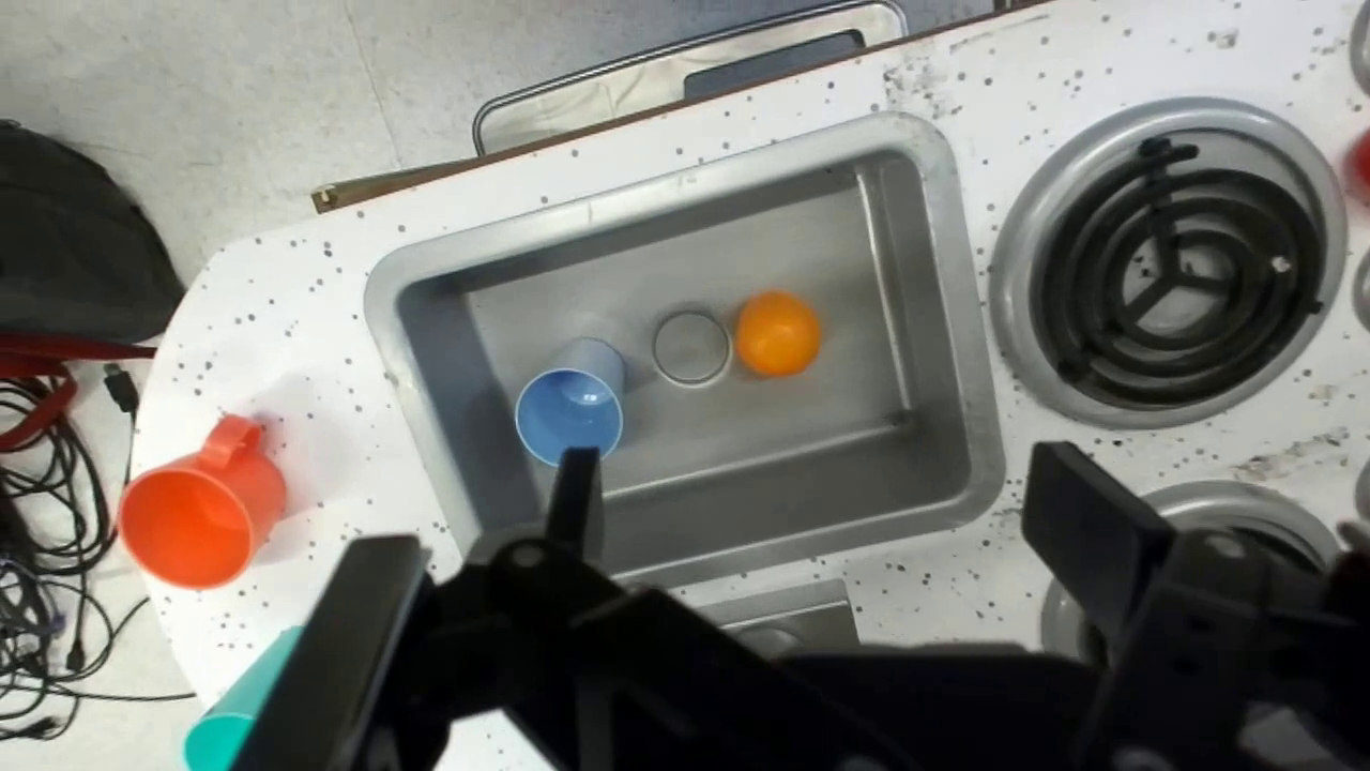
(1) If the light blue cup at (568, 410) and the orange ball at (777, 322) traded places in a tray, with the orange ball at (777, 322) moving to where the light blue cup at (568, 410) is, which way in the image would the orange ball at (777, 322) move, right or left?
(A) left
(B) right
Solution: A
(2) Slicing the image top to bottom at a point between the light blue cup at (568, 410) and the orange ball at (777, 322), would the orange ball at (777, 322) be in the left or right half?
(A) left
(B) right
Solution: B
